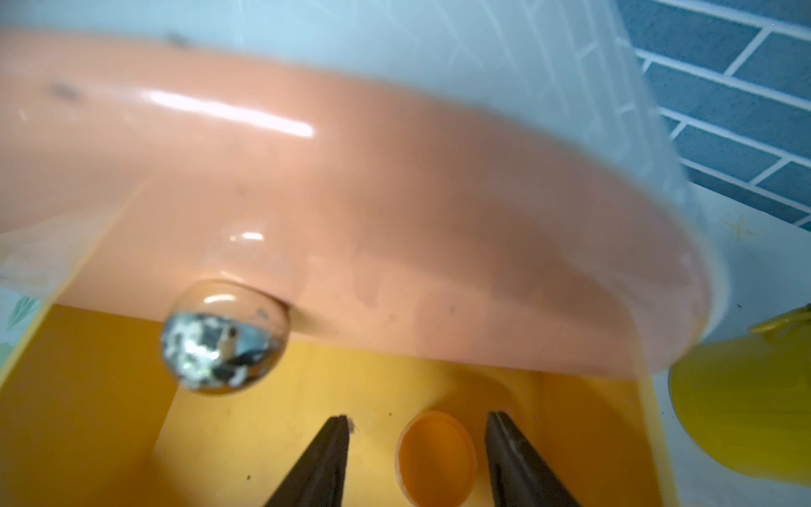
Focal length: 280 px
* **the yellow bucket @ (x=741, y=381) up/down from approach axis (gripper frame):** 6.2 cm down.
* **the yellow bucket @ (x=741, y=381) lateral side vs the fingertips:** Right.
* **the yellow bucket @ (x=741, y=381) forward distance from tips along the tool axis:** 7.6 cm.
